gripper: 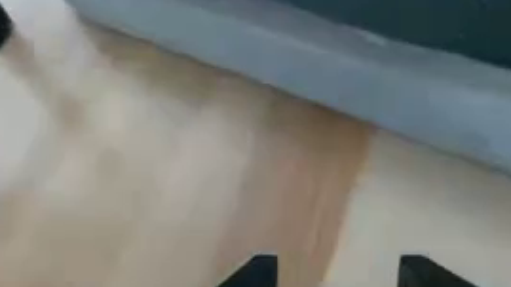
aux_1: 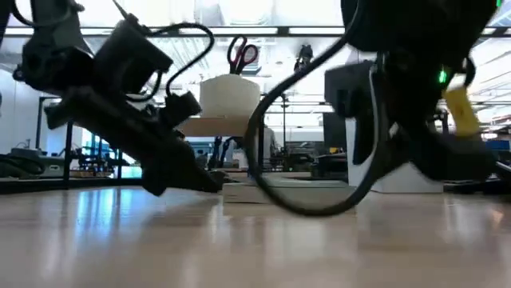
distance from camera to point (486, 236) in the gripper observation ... 11.9cm
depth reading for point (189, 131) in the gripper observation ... 15.9cm
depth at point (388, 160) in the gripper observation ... 13.6cm
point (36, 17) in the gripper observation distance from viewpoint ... 21.2cm
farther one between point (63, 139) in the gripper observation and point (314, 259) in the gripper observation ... Point (63, 139) in the gripper observation
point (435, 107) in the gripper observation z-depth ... 12.7cm
